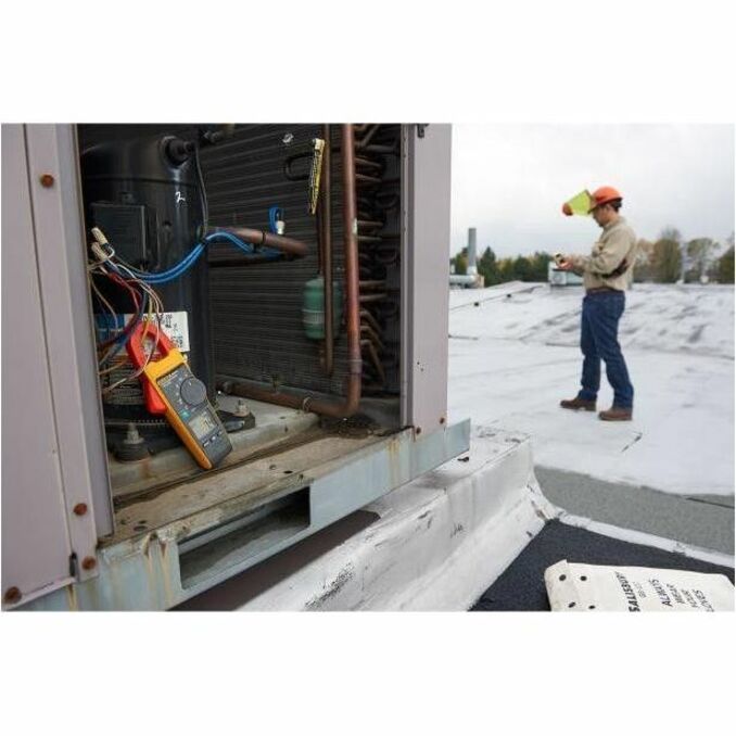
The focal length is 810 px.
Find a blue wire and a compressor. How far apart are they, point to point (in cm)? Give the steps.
Blue wire: pixel (198, 253), depth ≈ 133.7 cm
Compressor: pixel (156, 259), depth ≈ 130.4 cm
Offset in the image plane ≈ 6.1 cm
Depth offset = 133.7 - 130.4 = 3.3 cm
Distance = sqrt(offset in the image plane^2 + depth offset^2) = sqrt(6.1^2 + 3.3^2) = 6.9 cm
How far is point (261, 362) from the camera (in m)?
1.770
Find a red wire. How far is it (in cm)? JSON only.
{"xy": [136, 309], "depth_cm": 126.8}
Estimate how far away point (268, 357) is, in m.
1.747
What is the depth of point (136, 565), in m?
1.028
